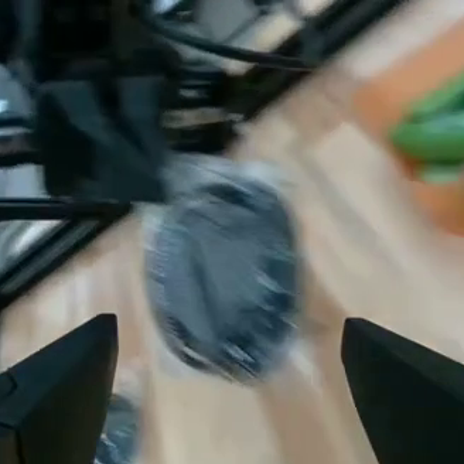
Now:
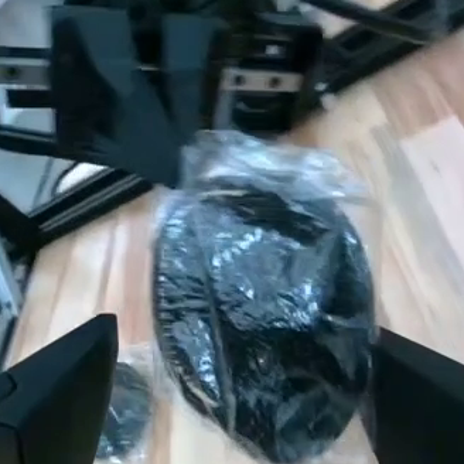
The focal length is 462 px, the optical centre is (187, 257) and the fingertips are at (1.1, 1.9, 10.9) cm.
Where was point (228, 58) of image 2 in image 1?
[165, 103]
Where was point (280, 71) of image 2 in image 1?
[206, 107]
